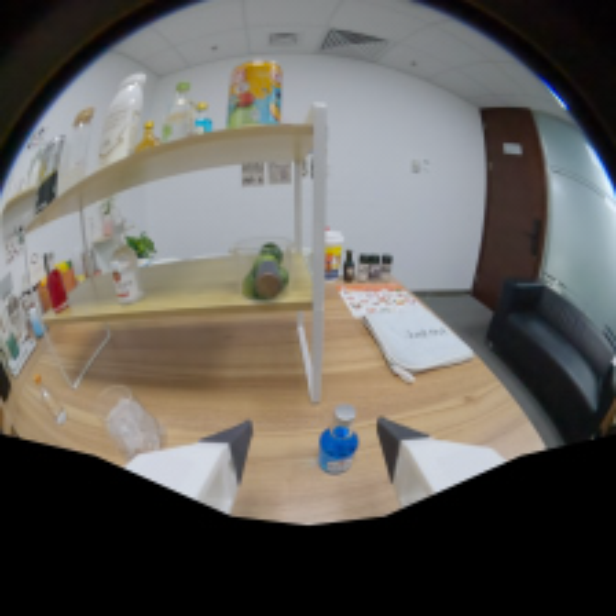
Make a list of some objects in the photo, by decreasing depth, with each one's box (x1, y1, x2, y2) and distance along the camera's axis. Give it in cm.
- green potted plant: [126, 231, 157, 258], 119.2 cm
- yellow snack canister: [324, 228, 344, 280], 65.4 cm
- small clear bottle: [110, 236, 143, 302], 21.4 cm
- blue bottle: [319, 404, 358, 473], 20.1 cm
- clear plastic bag: [99, 385, 162, 462], 19.0 cm

